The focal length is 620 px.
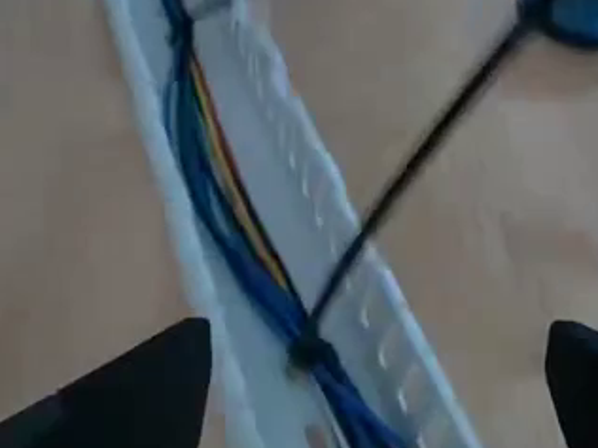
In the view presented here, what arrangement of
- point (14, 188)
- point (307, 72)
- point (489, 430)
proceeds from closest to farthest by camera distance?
point (489, 430), point (14, 188), point (307, 72)

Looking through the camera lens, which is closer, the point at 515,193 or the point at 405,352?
the point at 405,352

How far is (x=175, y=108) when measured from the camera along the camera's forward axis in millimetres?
269

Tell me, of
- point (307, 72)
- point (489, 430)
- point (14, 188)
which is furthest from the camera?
point (307, 72)

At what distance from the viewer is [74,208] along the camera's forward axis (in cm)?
23.2

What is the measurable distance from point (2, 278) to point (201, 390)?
0.14 meters

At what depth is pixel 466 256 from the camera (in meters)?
0.24

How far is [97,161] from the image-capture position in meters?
0.25

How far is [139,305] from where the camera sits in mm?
211

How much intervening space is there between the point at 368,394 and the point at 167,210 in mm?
102

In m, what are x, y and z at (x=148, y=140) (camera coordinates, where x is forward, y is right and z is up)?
(0.256, -0.061, 0.034)

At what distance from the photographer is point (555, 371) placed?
10.0 cm

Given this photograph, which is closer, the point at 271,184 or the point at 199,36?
the point at 271,184

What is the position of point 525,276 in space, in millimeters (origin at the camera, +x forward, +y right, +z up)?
(240, 90, -21)

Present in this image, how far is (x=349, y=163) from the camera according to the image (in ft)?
0.87

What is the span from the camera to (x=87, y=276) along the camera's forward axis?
216mm

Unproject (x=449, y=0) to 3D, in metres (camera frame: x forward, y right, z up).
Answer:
(0.348, 0.086, 0.126)

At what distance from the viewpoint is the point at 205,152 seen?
0.837ft

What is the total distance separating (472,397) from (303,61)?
0.582 ft

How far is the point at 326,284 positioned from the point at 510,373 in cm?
7.2

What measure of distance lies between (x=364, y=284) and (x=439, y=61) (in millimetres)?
152

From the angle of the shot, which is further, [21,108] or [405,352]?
[21,108]

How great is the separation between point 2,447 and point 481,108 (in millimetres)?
278
